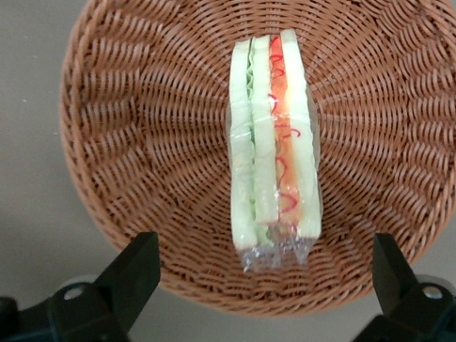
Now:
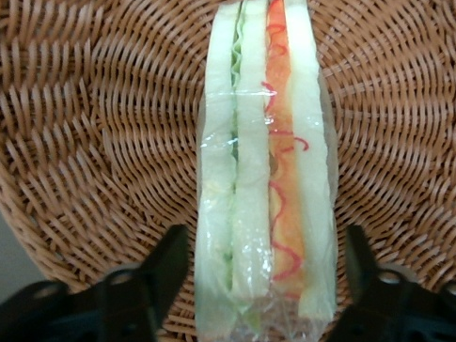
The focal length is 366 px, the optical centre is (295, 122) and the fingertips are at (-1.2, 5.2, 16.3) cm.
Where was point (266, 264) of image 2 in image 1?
[276, 203]
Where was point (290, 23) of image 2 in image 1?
[285, 53]
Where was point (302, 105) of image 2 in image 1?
[295, 108]
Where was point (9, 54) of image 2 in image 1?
[89, 79]
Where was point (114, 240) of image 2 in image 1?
[156, 217]
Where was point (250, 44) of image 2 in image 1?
[259, 69]
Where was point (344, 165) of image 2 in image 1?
[328, 156]
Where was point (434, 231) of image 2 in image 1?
[397, 203]
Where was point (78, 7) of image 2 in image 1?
[133, 46]
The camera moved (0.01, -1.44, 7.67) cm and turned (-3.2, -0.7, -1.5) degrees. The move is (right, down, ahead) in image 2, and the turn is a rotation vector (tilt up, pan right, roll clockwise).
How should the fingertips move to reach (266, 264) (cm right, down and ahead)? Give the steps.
Match in image 1: (276, 203)
Lens distortion: small
Corrected for the turn = (276, 203) rotated by (3.2, 0.7, 1.5) degrees = (279, 181)
Shift in y = 181 - 264 = -83 px
Pixels from centre = 181 - 122 = 59 px
Depth = (focal length * move down - pixels from centre * move ahead) / shift = (366 * (-1.44) - 59 * 7.67) / (-83) = (-527.04 - 452.53) / (-83) = -979.57 / (-83) = 11.8 cm
Right of the camera = (x - centre x) * depth / focal length = (266 - 295) * 11.8 / 366 = -0.9 cm
Down from the camera = (y - centre y) * depth / focal length = (264 - 122) * 11.8 / 366 = 4.6 cm
From the fingertips = (right, down, depth) - fingertips = (-0.9, 4.6, 11.8) - (-1.2, 5.2, 16.3) = (0.3, -0.6, -4.5) cm
Between the fingers? maybe
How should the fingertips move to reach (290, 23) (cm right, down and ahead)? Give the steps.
Match in image 1: (285, 53)
Lens distortion: small
Corrected for the turn = (285, 53) rotated by (3.2, 0.7, 1.5) degrees = (291, 31)
Shift in y = 31 - 23 = 8 px, too small to triangulate
Estimated depth ≈ 16.6 cm
Right of the camera = (x - centre x) * depth / focal length = (290 - 295) * 16.6 / 366 = -0.2 cm
Down from the camera = (y - centre y) * depth / focal length = (23 - 122) * 16.6 / 366 = -4.5 cm
From the fingertips = (right, down, depth) - fingertips = (-0.2, -4.5, 16.6) - (-1.2, 5.2, 16.3) = (1.0, -9.7, 0.3) cm
Between the fingers? no
